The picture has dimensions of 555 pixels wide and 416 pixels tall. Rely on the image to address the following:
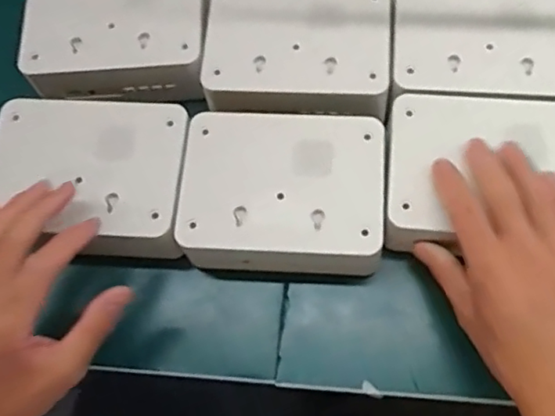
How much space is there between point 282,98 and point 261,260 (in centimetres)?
11.9

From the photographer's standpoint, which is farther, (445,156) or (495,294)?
(445,156)

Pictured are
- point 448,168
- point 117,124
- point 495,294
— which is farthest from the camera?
point 117,124

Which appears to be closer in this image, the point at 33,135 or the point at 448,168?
the point at 448,168

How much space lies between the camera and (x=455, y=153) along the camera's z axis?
389 mm

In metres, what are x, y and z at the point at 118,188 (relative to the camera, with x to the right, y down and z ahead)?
(-0.110, -0.013, 0.411)

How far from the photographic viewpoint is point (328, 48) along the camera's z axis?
1.413 feet

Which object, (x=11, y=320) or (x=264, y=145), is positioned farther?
(x=264, y=145)

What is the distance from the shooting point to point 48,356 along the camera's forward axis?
360 mm

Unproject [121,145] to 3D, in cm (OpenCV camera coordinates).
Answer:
(-11.1, -4.5, 42.0)

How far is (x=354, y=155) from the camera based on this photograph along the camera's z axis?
401 mm

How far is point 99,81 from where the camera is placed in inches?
17.88

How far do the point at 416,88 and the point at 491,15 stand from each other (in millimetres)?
86

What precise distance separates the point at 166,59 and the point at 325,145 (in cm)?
13.9

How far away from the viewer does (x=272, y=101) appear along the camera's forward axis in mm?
423

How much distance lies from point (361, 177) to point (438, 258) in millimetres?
76

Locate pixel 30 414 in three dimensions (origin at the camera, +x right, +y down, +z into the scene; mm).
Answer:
(-150, 126, 362)

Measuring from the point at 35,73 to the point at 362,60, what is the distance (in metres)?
0.244

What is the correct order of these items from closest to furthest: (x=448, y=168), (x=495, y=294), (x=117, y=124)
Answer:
(x=495, y=294), (x=448, y=168), (x=117, y=124)

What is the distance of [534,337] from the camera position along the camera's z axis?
0.324 m

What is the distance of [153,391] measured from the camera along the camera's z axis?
24.20 inches

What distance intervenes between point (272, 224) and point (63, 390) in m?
0.167

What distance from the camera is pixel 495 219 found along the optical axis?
0.358 meters
